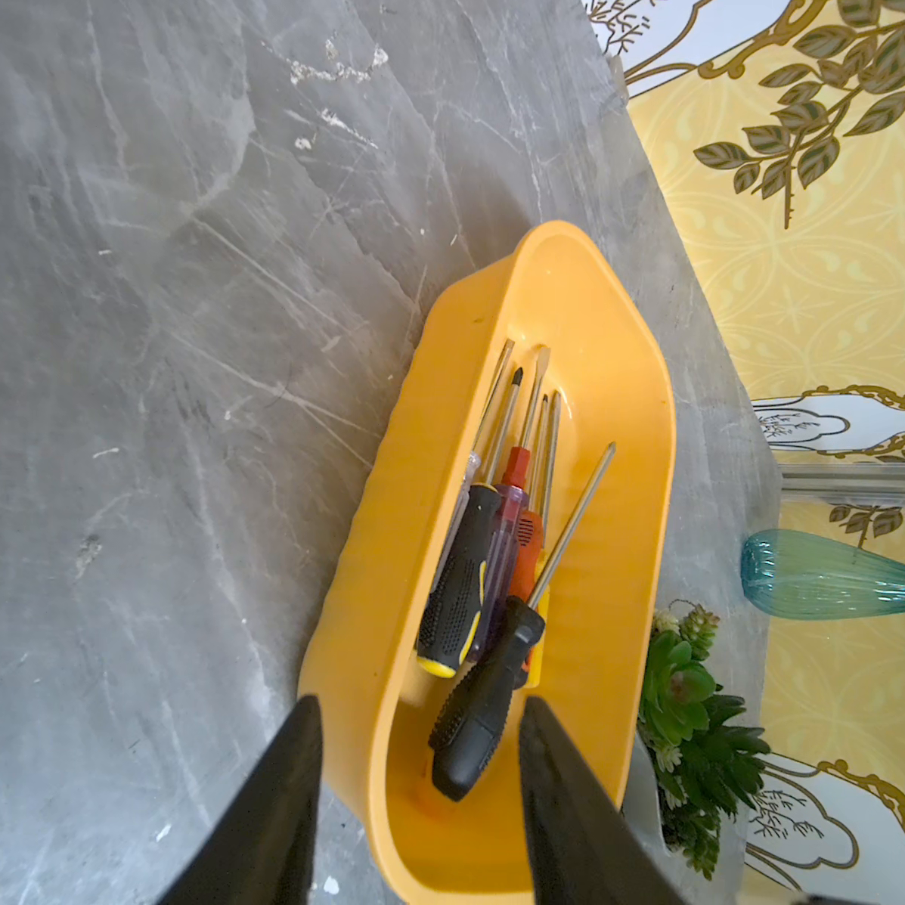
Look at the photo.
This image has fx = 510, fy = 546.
the screwdriver @ column 467, row 732 gripper-relative location (mm): 24 to the right / 121 down / 82 forward
planar TCP move to the yellow box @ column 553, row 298 (mm): 75 to the right / 28 up
the yellow box offset from the gripper tips along pointing direction (mm): 212
